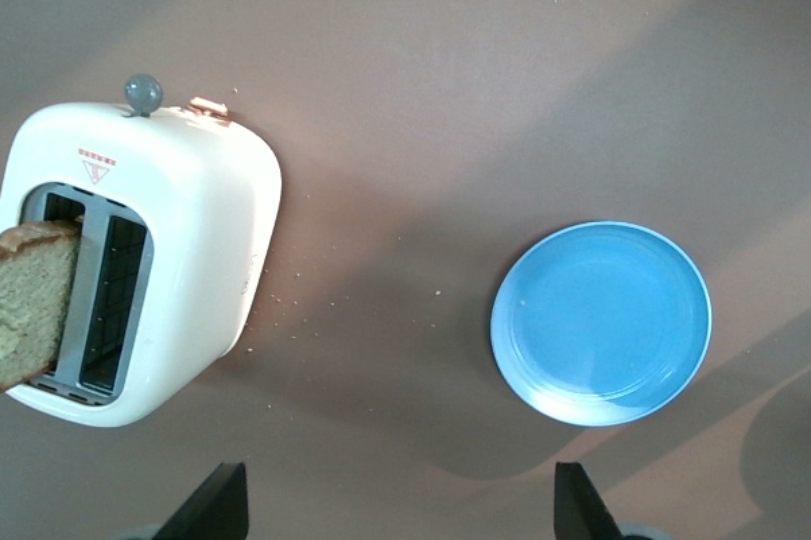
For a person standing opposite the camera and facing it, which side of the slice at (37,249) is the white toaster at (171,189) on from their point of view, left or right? Left
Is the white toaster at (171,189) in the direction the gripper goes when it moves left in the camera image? Yes
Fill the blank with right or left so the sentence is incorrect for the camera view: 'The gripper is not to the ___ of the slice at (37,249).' Right
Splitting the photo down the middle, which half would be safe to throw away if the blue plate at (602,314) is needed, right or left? Left
